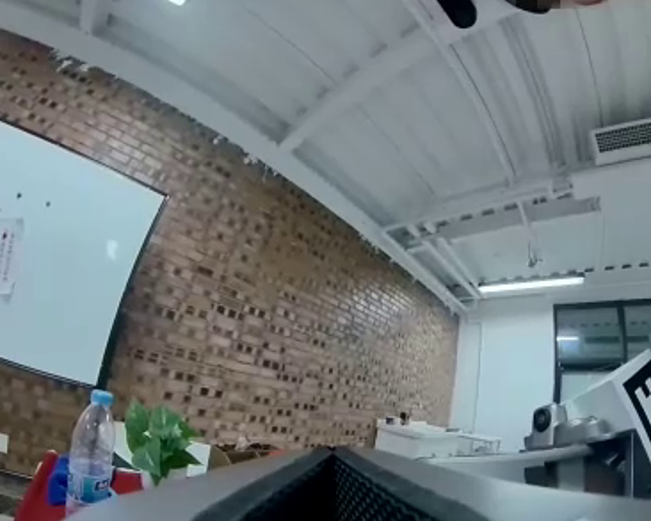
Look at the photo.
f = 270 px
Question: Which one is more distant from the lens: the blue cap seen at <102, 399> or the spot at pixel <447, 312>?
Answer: the spot at pixel <447, 312>

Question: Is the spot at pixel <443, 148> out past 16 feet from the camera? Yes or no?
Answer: no

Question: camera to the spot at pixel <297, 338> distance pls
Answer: 6.1 feet

